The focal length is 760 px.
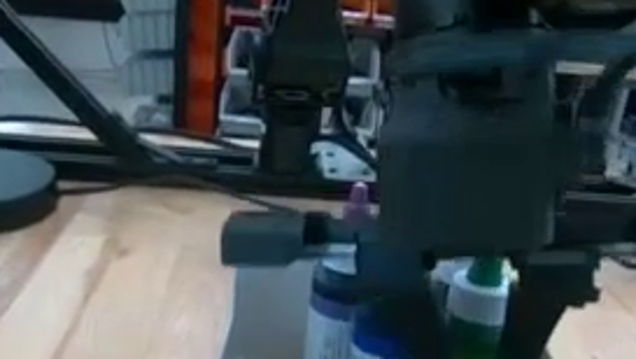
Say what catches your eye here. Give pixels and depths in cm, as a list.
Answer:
- green food coloring bottle [478, 313]: 31.5 cm

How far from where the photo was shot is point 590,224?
0.265 meters

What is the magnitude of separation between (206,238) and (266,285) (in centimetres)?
21.6

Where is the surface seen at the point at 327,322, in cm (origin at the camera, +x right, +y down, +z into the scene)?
(0.4, 6.8, 35.5)

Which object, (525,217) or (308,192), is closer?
(525,217)

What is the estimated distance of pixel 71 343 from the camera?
42.6 centimetres

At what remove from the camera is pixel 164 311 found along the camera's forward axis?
47.4 centimetres

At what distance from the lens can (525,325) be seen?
0.263 meters

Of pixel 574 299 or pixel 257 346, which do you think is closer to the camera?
pixel 574 299

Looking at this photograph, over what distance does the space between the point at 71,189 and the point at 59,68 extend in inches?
4.22

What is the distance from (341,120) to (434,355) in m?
0.476

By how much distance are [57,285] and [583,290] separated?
0.354m

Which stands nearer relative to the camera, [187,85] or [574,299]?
[574,299]

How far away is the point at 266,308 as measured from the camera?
0.391 meters

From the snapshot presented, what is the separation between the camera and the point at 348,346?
1.154ft

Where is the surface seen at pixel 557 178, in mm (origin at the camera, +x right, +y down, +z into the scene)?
(68, 0, 223)

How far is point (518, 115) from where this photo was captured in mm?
235

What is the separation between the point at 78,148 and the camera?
0.714m
